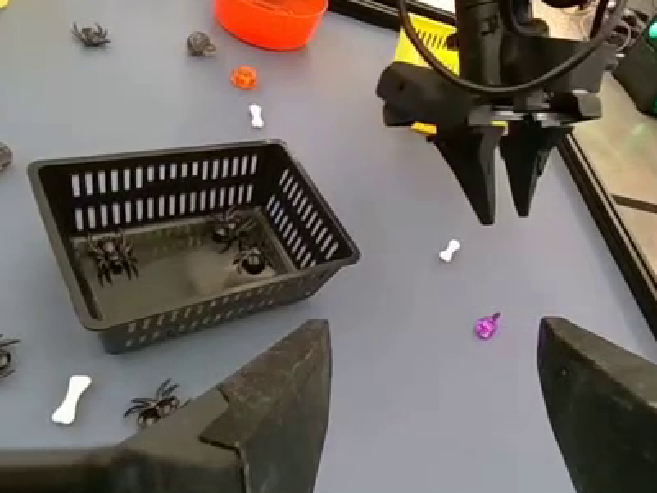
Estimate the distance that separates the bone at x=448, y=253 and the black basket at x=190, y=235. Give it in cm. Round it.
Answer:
20
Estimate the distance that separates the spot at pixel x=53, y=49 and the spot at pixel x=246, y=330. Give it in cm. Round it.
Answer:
29
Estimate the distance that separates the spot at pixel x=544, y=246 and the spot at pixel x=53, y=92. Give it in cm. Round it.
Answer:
42
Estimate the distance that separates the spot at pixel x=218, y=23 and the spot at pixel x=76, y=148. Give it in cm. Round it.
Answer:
24
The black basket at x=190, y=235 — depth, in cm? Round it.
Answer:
37
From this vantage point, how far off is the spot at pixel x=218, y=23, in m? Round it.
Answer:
0.56
